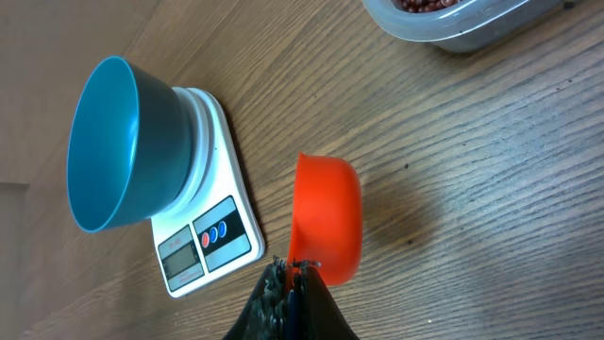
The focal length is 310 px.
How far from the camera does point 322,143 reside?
0.845 feet

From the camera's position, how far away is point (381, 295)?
21.2 centimetres

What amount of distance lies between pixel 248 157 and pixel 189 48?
198 millimetres

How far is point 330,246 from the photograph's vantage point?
0.12m

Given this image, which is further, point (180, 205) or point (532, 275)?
point (180, 205)

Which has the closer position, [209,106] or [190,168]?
[190,168]

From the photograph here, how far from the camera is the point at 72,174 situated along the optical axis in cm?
33.3

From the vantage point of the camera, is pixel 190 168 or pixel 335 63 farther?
pixel 190 168

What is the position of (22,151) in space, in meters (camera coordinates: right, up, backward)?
(-0.641, 0.039, -0.703)

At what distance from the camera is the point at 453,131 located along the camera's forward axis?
0.645 feet

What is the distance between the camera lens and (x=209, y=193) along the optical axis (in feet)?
1.00

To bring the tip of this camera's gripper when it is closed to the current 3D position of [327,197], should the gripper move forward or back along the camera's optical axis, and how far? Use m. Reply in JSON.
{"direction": "forward", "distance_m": 0.033}

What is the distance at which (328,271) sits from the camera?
0.13 m

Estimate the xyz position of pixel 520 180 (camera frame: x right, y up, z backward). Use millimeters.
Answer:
(125, -7, -172)

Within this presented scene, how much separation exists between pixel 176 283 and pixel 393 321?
0.770 ft

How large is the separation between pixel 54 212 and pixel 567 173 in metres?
0.85

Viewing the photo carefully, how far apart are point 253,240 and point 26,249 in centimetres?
82.0

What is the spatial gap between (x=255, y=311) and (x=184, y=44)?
0.43 metres

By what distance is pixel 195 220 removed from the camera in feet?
1.03

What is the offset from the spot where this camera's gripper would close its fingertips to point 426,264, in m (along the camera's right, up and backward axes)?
(0.082, -0.027, -0.102)

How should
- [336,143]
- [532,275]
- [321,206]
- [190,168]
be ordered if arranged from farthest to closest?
[190,168], [336,143], [532,275], [321,206]

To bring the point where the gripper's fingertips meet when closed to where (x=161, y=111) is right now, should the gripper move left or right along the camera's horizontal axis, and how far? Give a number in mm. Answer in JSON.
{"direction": "left", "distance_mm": 118}

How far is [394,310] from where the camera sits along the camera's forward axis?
206 millimetres

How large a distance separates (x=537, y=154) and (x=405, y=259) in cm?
9.9

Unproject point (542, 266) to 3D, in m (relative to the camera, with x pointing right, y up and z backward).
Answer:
(0.129, -0.052, -0.162)

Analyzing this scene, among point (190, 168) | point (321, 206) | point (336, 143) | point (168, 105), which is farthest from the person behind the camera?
point (190, 168)

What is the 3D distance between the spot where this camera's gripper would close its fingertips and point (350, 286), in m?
0.15
